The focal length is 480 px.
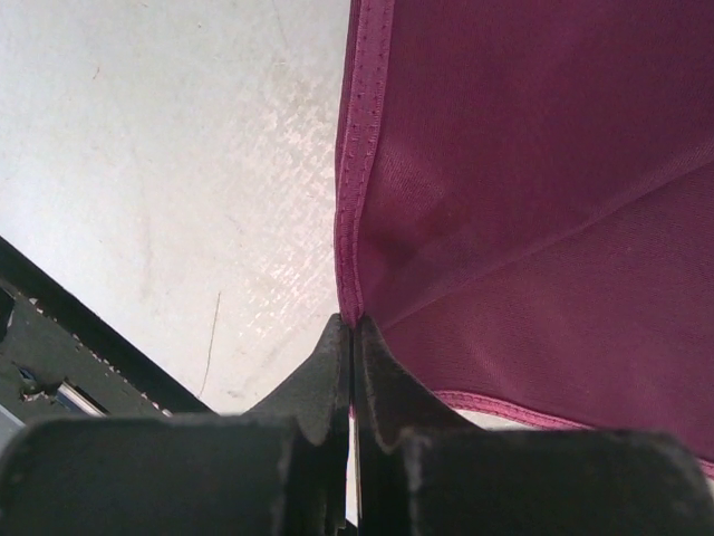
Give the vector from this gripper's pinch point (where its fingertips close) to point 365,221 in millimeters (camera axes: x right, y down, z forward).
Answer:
(4, -33, 17)

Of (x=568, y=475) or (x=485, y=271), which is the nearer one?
(x=568, y=475)

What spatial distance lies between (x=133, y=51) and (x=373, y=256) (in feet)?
0.37

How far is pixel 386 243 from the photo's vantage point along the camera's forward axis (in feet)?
0.55

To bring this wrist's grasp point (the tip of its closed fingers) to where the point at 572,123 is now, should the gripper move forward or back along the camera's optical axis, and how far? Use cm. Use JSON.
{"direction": "back", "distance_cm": 1.8}

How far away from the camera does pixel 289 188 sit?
0.573ft

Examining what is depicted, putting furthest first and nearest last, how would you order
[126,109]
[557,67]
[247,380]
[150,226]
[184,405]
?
1. [184,405]
2. [247,380]
3. [150,226]
4. [126,109]
5. [557,67]

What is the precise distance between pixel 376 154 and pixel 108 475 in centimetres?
13.6

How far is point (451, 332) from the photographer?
0.592 ft

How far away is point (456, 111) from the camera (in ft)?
0.46

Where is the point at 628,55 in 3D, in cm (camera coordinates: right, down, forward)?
(6.8, -5.3, 12.0)

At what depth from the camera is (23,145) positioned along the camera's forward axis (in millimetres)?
209

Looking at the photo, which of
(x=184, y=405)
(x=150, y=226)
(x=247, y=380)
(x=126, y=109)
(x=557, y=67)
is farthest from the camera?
(x=184, y=405)

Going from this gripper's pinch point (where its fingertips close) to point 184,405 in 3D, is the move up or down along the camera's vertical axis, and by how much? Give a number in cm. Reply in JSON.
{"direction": "down", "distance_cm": 5.9}

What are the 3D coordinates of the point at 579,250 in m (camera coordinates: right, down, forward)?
(0.069, -0.005, 0.148)

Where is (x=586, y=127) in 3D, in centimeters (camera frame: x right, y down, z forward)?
(6.3, -3.8, 13.1)

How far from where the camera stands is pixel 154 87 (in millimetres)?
173

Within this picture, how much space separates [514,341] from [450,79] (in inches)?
3.65

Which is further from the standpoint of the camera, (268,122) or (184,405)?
(184,405)

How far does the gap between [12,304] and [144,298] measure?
0.10m

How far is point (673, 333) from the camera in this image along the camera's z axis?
151mm

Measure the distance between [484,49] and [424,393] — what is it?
97 millimetres

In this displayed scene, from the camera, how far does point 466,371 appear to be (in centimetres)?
18.6

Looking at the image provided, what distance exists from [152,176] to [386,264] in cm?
10.2

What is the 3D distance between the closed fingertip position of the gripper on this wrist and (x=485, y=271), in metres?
0.05

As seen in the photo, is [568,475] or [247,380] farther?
[247,380]

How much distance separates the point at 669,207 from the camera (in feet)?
0.44
